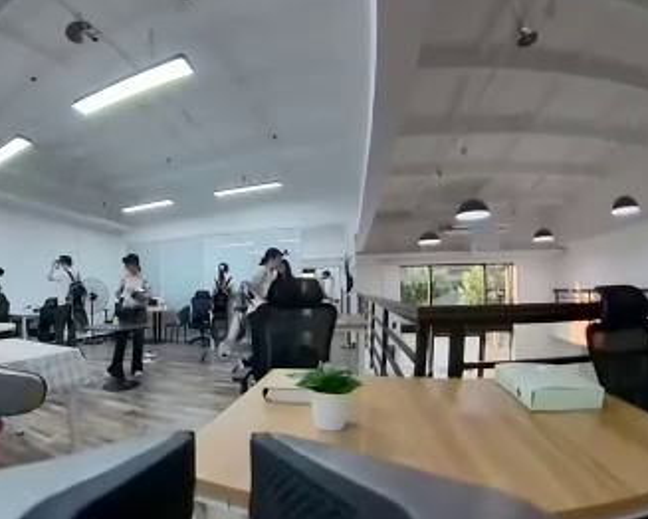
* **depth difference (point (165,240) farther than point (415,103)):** 1.5 meters
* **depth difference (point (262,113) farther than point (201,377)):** 0.9 meters
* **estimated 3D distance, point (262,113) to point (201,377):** 3.9 meters
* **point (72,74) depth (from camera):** 2.4 meters
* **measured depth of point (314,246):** 6.0 meters
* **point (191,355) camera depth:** 4.5 meters
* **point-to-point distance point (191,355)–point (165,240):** 2.7 meters
